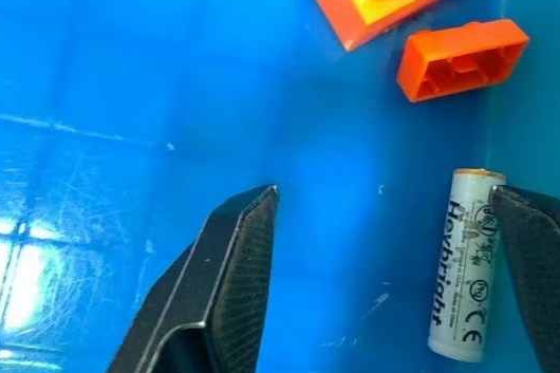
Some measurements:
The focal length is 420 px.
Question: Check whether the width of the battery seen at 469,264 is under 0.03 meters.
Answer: yes

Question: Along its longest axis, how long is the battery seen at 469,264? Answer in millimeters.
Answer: 52 millimeters

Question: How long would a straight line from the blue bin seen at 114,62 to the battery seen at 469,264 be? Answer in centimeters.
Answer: 11.2 centimeters

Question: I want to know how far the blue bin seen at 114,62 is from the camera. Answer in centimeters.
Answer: 11.4 centimeters

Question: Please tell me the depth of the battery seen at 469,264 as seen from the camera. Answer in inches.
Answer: 4.4 inches

